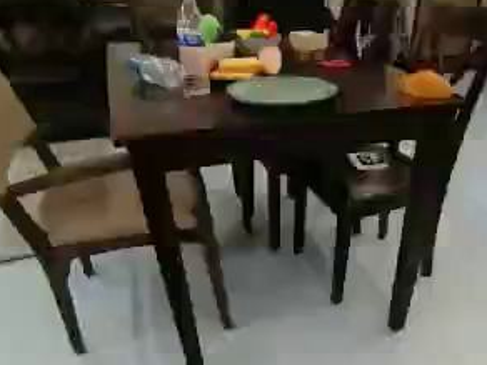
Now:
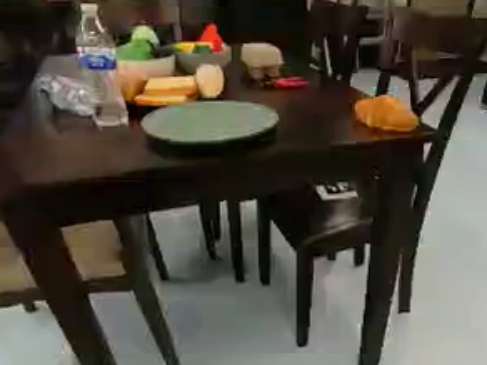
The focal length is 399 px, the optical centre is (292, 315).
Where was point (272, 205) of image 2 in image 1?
[317, 172]
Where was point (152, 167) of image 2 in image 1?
[247, 122]
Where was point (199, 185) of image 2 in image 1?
[279, 140]
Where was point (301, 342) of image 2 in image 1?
[336, 299]
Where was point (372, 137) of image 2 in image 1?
[414, 103]
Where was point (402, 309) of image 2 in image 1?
[424, 273]
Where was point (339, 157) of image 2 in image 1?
[383, 123]
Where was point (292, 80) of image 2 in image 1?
[335, 62]
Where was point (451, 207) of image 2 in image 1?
[464, 189]
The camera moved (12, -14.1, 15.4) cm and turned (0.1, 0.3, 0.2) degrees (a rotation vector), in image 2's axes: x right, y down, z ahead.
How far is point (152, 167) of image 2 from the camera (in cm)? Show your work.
In image 1: (247, 122)
Lens distortion: small
Without the rotation = (247, 122) rotated by (-0.1, -0.3, -0.2) degrees = (244, 123)
Parallax in x = 244 − 152 = 92 px
Pixels from centre = 244 − 292 = -48 px
Depth = (focal length × move right − pixels from centre × move ahead) / parallax = (399 × 12 − (-48) × 15.4) / 92 = (4788 − (-739.2)) / 92 = 5527.2 / 92 = 60.1 cm
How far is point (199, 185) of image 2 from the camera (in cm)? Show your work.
In image 1: (279, 140)
Lens distortion: small
Without the rotation = (279, 140) rotated by (-0.1, -0.3, -0.2) degrees = (276, 141)
Parallax in x = 276 − 199 = 77 px
Pixels from centre = 276 − 292 = -16 px
Depth = (focal length × move right − pixels from centre × move ahead) / parallax = (399 × 12 − (-16) × 15.4) / 77 = (4788 − (-246.4)) / 77 = 5034.4 / 77 = 65.4 cm
